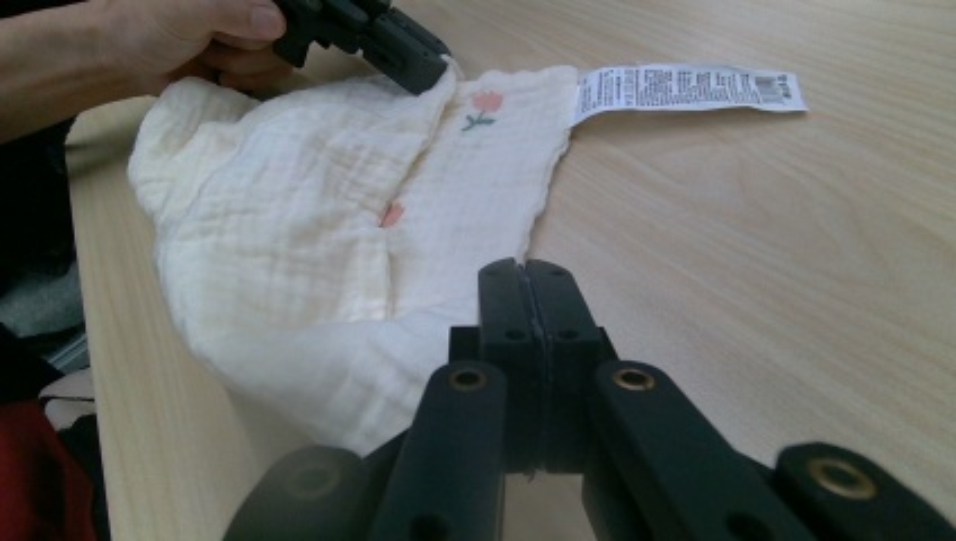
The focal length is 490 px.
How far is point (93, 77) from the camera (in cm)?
27.2
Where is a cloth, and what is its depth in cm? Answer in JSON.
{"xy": [305, 237], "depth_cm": 17.3}
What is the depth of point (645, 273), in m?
0.164
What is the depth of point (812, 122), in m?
0.183
